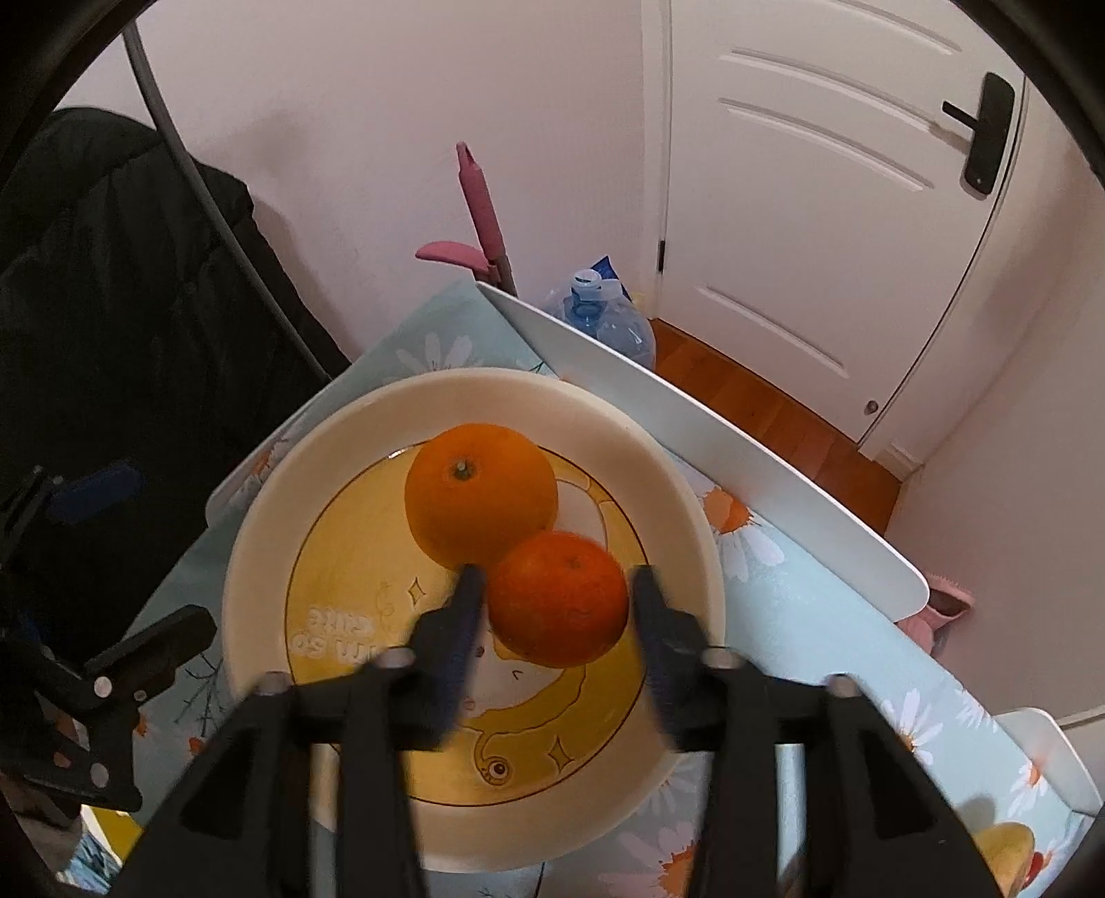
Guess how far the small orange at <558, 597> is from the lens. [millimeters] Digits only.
94
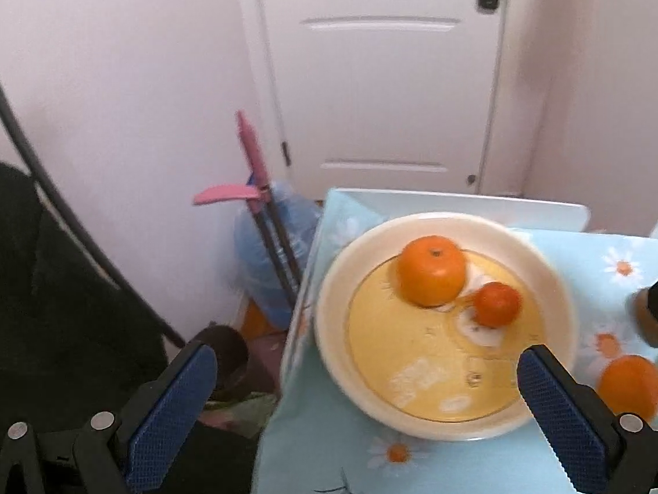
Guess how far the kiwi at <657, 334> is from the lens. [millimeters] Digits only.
234
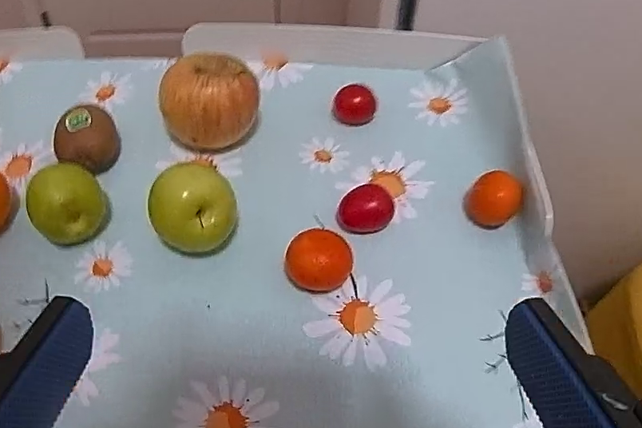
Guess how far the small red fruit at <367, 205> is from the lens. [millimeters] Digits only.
298
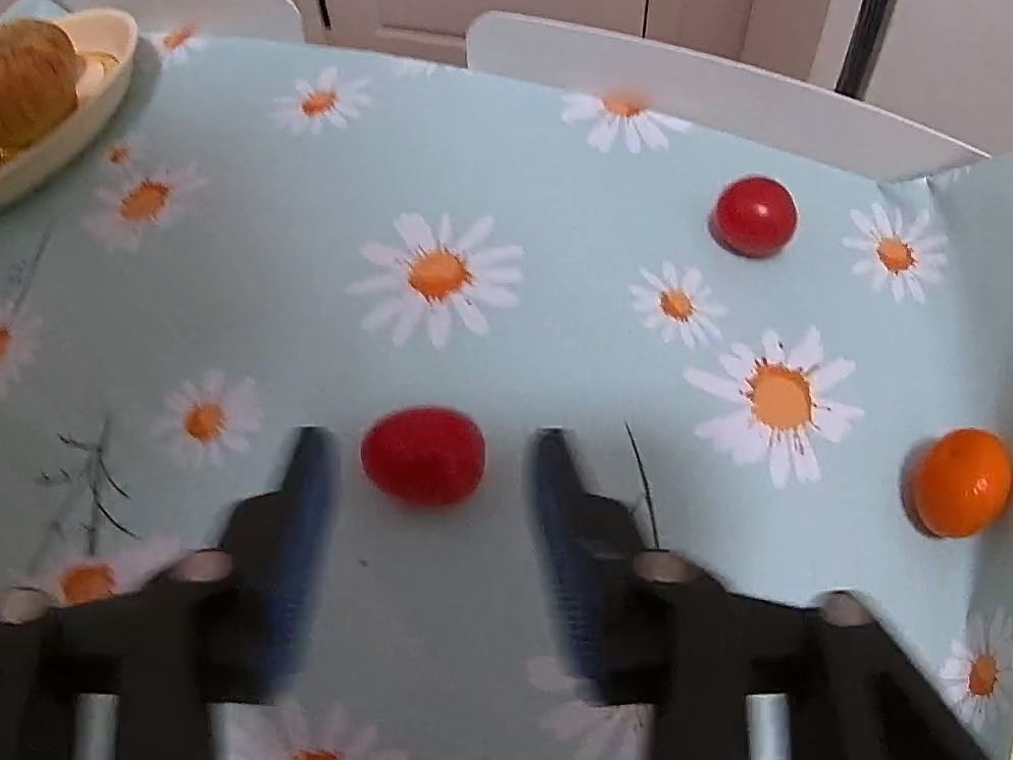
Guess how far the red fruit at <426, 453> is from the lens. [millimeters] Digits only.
163
